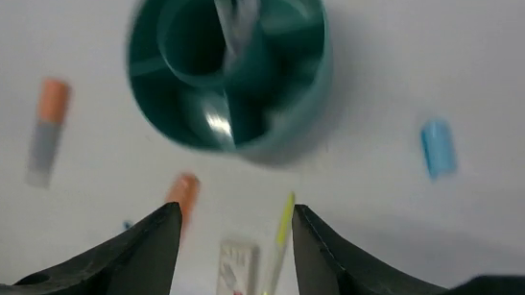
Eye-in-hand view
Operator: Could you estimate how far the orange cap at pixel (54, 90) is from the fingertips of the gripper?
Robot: Approximately 0.368 meters.
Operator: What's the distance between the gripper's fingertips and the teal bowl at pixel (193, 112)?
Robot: Approximately 0.215 meters.
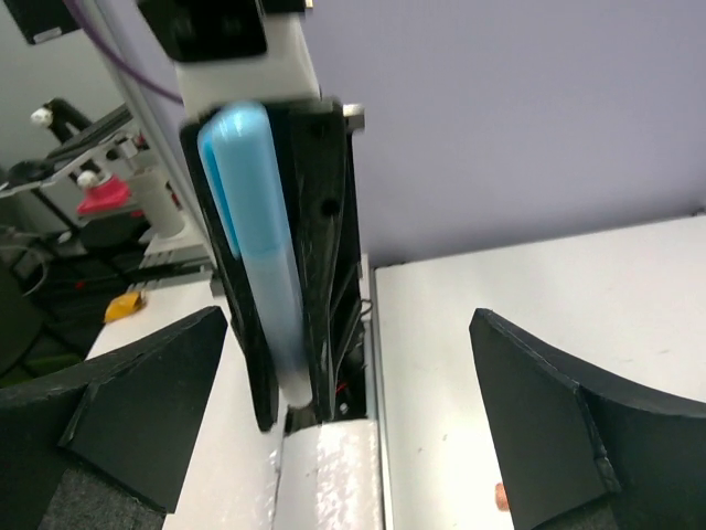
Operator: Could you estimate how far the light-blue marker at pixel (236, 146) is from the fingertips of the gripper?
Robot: Approximately 0.066 meters.
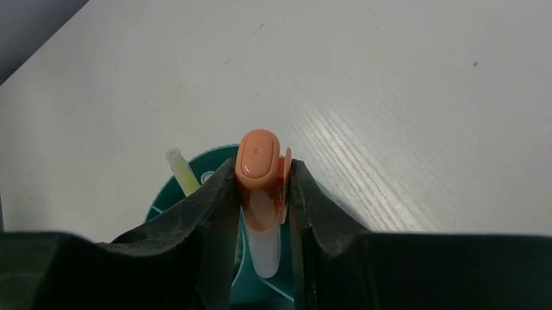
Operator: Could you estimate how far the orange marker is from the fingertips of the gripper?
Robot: Approximately 0.017 meters.
